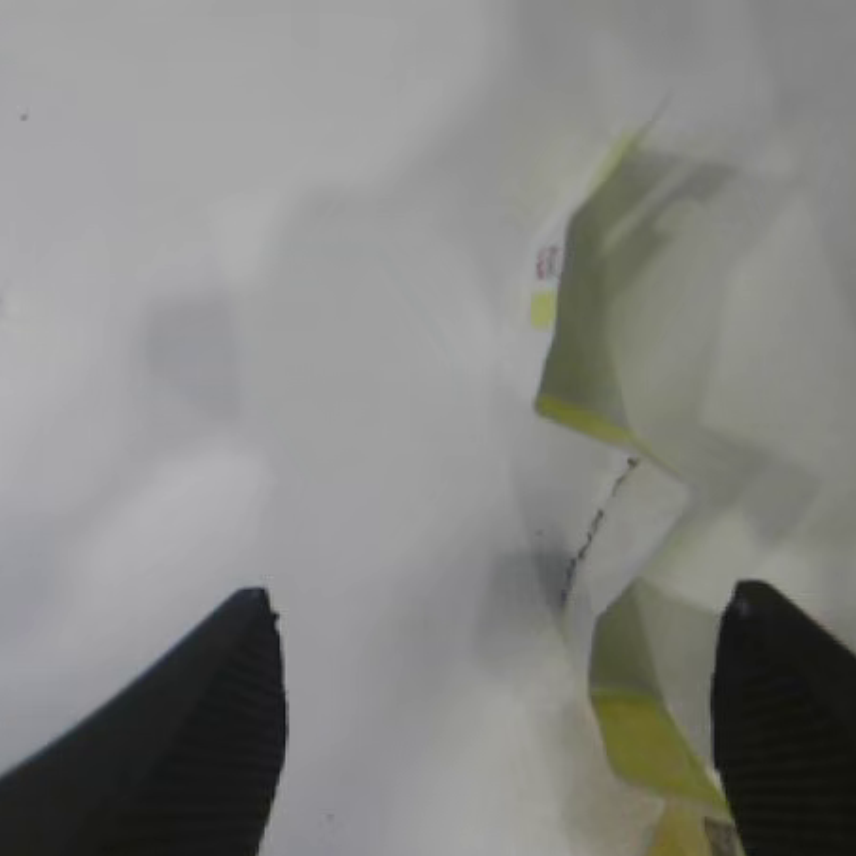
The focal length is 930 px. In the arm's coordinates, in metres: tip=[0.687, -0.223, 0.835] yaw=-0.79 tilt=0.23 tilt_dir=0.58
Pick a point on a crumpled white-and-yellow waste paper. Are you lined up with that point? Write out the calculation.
Crumpled white-and-yellow waste paper: pixel (641, 471)
Spot straight below the gripper: (480, 519)
Gap right in the picture ≈ 0.028 m
Gap up in the picture ≈ 0.008 m
Picture right, in the arm's axes = (cos(yaw), sin(yaw)) = (cos(-0.79), sin(-0.79)) = (0.704, -0.710)
Picture up, in the arm's axes = (-sin(yaw), cos(yaw)) = (0.710, 0.704)
Move = gap right × picture right + gap up × picture up = 0.028 × (0.704, -0.710) + 0.008 × (0.710, 0.704) = (0.025, -0.014) m
Target = tip + move = (0.687, -0.223) + (0.025, -0.014) = (0.712, -0.237) m
Distance to move = √(0.025² + (-0.014)²) = 0.029 m
Lined up (within 0.02 m)? 0.029 ≥ 0.02, so no
